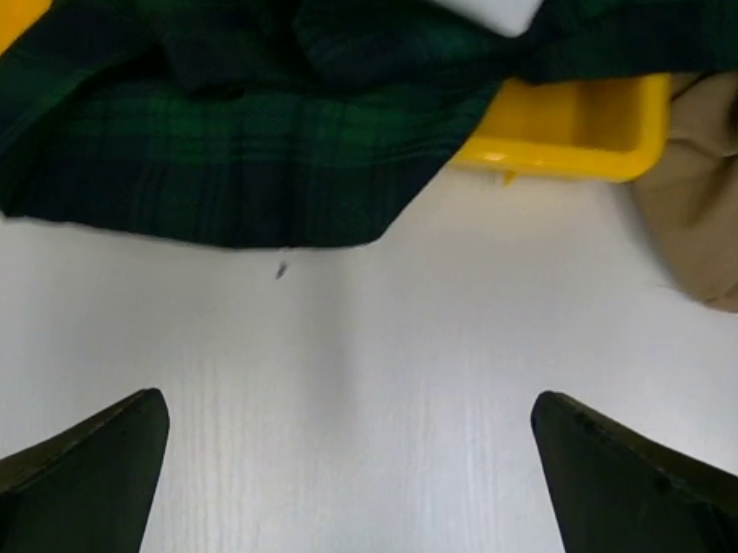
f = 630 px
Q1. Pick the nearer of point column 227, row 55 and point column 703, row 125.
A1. Point column 227, row 55.

